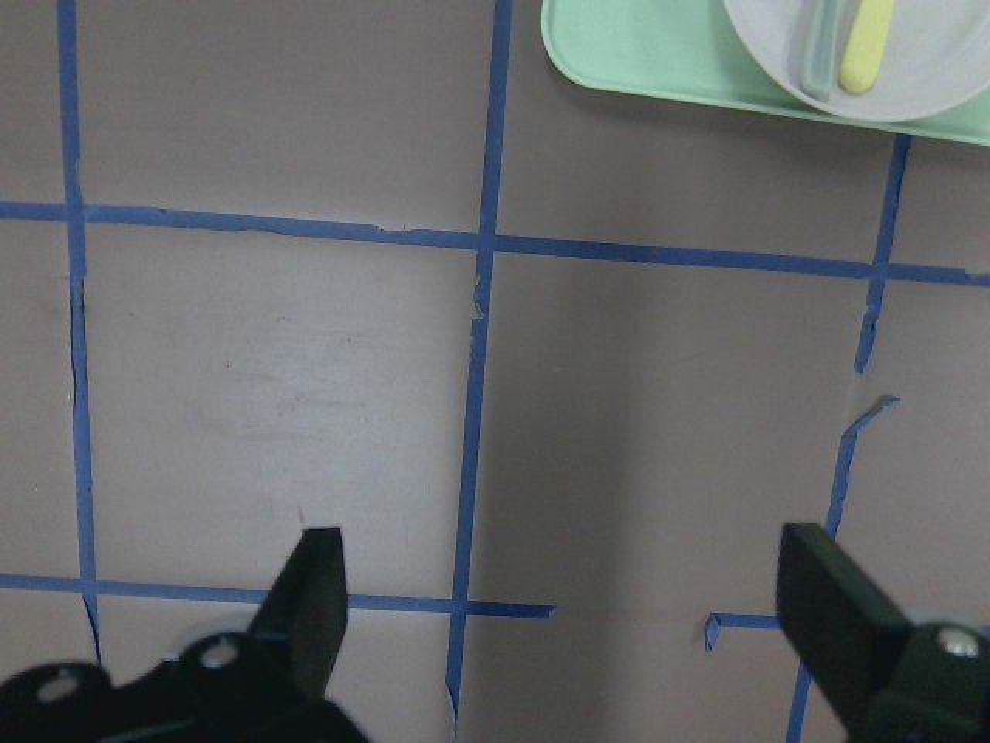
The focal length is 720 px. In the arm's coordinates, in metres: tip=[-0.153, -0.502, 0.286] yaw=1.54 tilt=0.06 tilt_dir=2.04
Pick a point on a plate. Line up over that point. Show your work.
Plate: pixel (936, 61)
Where the gripper would land: (513, 349)
Error right in the picture ≈ 0.241 m
Error up in the picture ≈ 0.162 m
Picture right, in the arm's axes = (cos(yaw), sin(yaw)) = (cos(1.54), sin(1.54)) = (0.031, 1.000)
Picture up, in the arm's axes = (-sin(yaw), cos(yaw)) = (-1.000, 0.031)
Move = error right × picture right + error up × picture up = 0.241 × (0.031, 1.000) + 0.162 × (-1.000, 0.031) = (-0.155, 0.246) m
Goal = tip + move = (-0.153, -0.502) + (-0.155, 0.246) = (-0.308, -0.256) m
Length of the move = √((-0.155)² + 0.246²) = 0.291 m
Lined up already (within 0.02 m)? 0.291 ≥ 0.02, so no
